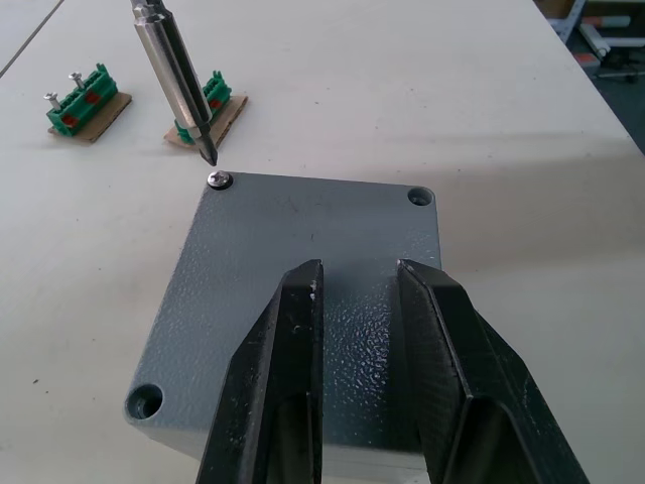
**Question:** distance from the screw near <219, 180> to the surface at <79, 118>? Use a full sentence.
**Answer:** A straight line from the screw near <219, 180> to the surface at <79, 118> would be 152 mm long.

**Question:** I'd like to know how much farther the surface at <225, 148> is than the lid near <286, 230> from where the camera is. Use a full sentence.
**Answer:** The difference in camera distance, the surface at <225, 148> minus the lid near <286, 230>, is 111 mm.

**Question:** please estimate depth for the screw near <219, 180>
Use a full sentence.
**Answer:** The distance from the camera to the screw near <219, 180> is 122 mm.

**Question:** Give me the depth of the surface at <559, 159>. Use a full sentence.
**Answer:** In camera coordinates, the surface at <559, 159> has a depth of 228 mm.

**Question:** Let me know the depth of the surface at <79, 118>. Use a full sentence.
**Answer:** From where the picture was taken, the surface at <79, 118> is about 220 mm away.

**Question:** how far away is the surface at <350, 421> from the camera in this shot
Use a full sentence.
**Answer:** The surface at <350, 421> is at a depth of 82 mm.

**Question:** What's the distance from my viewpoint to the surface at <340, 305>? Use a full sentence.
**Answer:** From the look of it, the surface at <340, 305> is 101 mm from the camera.

